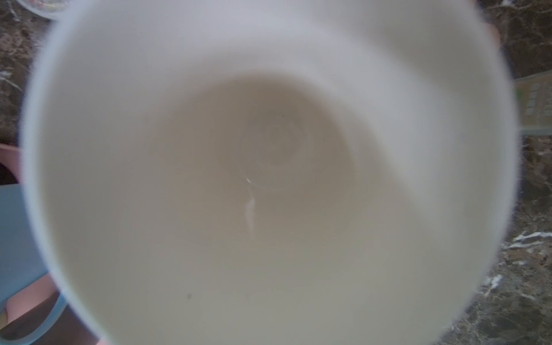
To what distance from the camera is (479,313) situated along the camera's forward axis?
0.722 feet

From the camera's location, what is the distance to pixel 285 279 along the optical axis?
0.210 feet

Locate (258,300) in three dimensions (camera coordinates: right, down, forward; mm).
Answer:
(-5, 35, 57)

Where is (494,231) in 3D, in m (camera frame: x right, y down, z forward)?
(0.050, 0.013, 0.044)

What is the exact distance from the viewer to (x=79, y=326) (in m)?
0.208

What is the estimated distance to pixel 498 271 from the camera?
0.211m

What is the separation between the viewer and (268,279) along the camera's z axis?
85mm

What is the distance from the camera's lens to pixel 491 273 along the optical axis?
0.212 m

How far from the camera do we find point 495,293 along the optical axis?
215 millimetres

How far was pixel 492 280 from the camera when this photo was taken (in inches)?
8.40

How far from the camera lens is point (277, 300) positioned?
0.064m

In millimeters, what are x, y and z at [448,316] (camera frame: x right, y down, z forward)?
(39, 31, 43)
